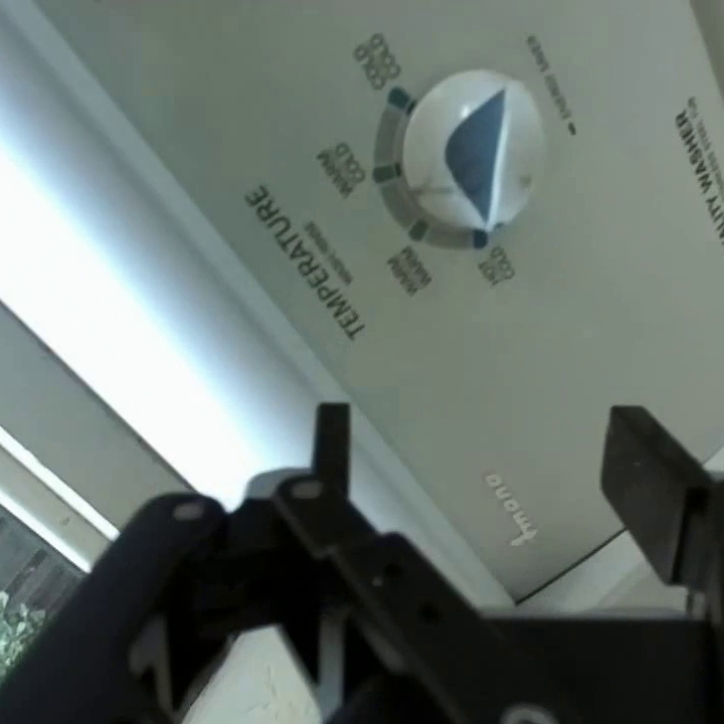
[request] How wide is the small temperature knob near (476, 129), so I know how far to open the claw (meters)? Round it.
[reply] 0.04 meters
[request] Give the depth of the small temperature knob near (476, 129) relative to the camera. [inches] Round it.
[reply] 7 inches
